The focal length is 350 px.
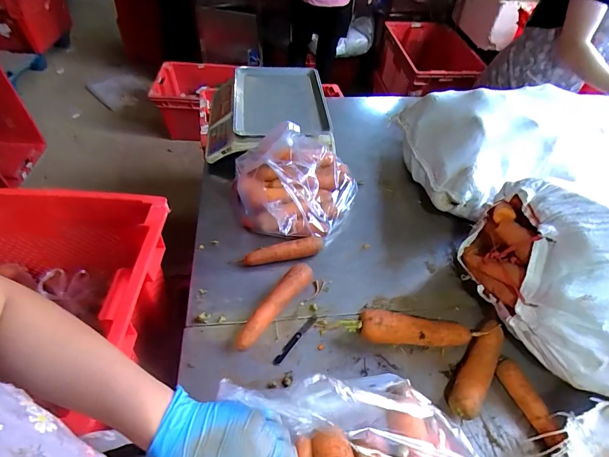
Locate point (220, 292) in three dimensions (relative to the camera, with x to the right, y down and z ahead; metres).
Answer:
(-0.161, 0.122, 0.682)

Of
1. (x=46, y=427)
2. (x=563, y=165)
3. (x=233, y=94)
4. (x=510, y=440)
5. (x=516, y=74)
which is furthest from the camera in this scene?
(x=516, y=74)

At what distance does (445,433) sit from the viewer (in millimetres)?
393

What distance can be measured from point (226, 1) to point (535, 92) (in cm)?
157.8

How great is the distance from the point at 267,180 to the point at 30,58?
2.324 metres

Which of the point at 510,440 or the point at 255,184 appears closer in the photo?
the point at 510,440

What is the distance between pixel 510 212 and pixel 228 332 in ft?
1.705

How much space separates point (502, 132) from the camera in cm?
74.2

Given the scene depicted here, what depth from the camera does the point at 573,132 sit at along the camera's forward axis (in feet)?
2.346

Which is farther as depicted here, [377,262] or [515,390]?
[377,262]

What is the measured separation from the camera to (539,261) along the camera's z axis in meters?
0.499

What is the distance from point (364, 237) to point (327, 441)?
18.56 inches

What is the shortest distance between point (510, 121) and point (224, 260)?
0.674 m

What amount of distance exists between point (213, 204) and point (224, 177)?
0.134 meters

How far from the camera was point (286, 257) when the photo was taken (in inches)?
28.16

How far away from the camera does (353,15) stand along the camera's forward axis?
225.9cm

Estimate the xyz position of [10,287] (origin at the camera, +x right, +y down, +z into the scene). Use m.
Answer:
(-0.283, 0.056, 0.342)

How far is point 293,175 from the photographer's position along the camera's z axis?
727mm

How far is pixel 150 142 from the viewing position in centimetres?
212.5

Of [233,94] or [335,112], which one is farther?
[335,112]

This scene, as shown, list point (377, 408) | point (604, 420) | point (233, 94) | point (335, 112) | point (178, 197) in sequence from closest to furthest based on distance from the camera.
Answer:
point (377, 408), point (604, 420), point (233, 94), point (335, 112), point (178, 197)

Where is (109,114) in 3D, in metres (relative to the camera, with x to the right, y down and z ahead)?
(-1.233, -0.717, 2.240)

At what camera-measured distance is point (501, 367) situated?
59.1cm
